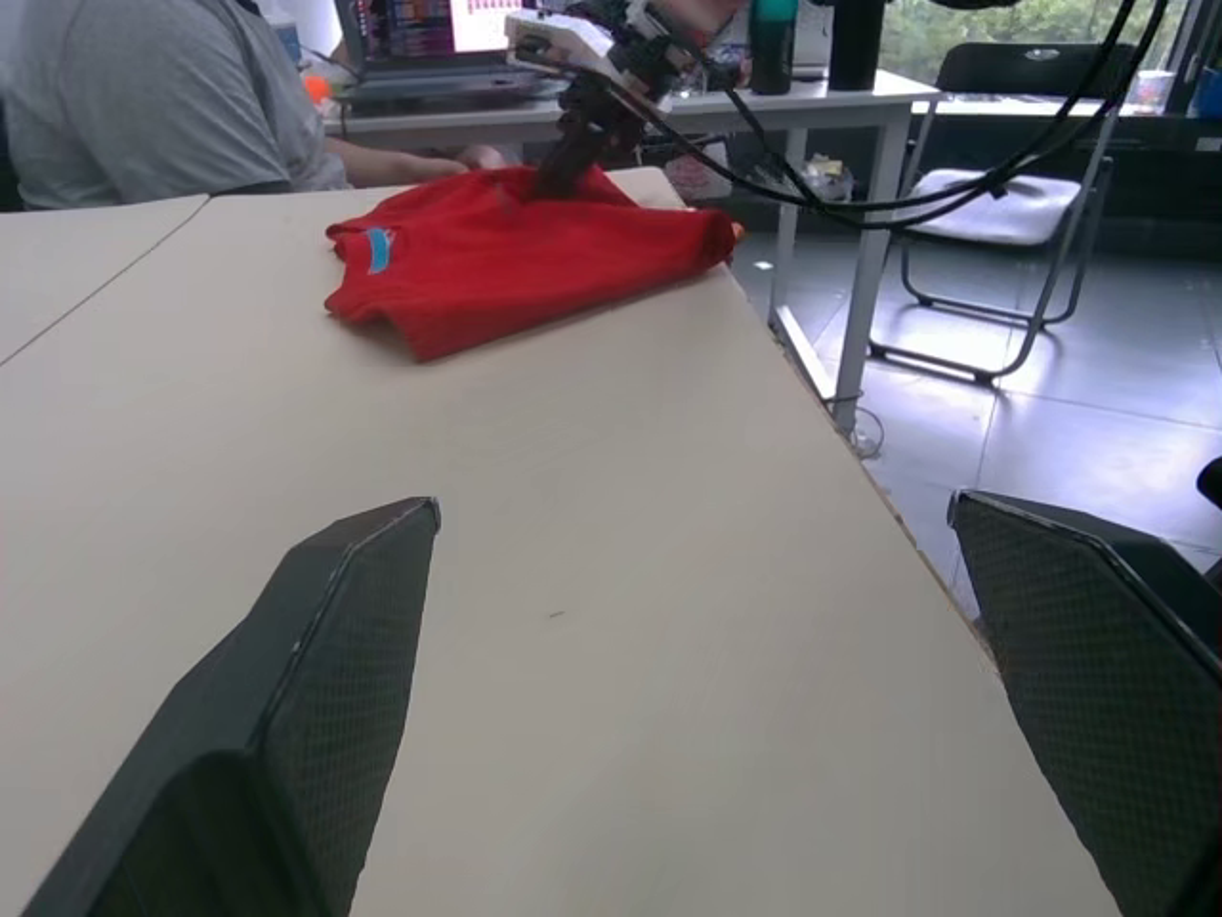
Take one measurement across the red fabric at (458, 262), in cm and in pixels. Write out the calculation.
Real size: about 20.1 cm
Edge pixels: (326, 304), (638, 206)
Size in pixels = sqrt((638 - 326)^2 + (304 - 206)^2) = 327 px
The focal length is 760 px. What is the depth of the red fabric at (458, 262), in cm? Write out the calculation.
Depth = focal length * real size / size in pixels = 760 * 20.1 / 327 = 46.7 cm
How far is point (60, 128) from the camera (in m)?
0.83
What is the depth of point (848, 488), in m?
0.27
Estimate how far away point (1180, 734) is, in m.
0.06
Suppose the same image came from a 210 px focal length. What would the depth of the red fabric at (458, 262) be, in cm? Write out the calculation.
Depth = focal length * real size / size in pixels = 210 * 20.1 / 327 = 12.9 cm
